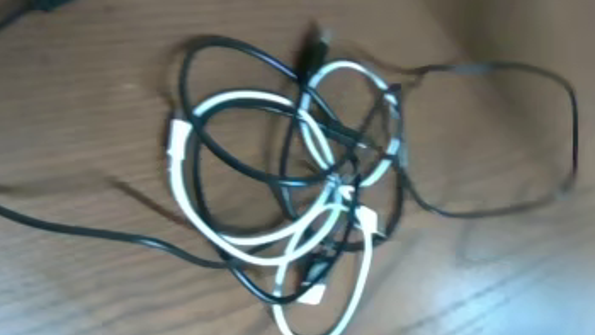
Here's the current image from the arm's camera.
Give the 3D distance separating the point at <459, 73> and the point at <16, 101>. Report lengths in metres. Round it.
Estimated: 0.32 metres.
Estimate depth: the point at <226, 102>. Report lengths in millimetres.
Approximately 290 millimetres.
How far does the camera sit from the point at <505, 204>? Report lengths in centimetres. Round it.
Around 46 centimetres.
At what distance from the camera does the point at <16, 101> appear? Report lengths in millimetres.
Its depth is about 228 millimetres.
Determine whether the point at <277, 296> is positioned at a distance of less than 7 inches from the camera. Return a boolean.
false
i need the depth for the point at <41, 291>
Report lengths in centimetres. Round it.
The point at <41, 291> sits about 23 centimetres away.
